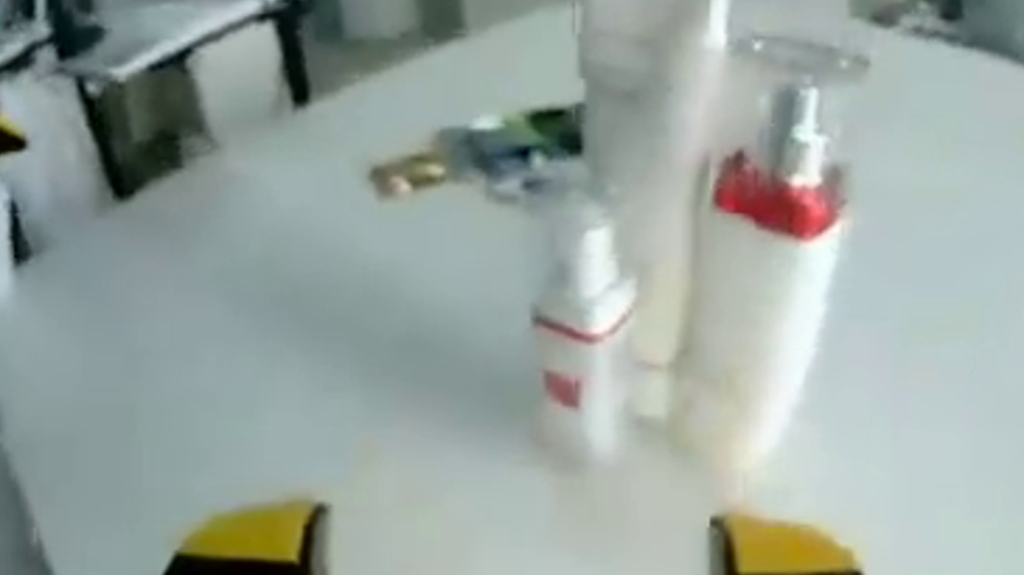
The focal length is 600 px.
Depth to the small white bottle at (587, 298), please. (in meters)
0.180 m

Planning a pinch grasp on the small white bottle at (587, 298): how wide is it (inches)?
1.2 in

